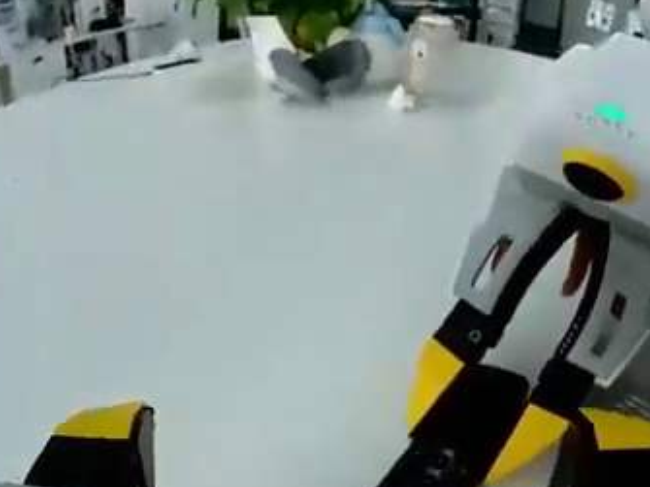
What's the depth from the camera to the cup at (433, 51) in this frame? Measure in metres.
0.576
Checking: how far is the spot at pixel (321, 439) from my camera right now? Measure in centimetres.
18.8
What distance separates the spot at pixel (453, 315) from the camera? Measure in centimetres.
17.8
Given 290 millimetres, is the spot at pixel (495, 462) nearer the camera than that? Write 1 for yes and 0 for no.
1
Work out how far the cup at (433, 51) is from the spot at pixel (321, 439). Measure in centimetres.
58.1
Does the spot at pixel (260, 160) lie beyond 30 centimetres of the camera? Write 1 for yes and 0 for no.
1
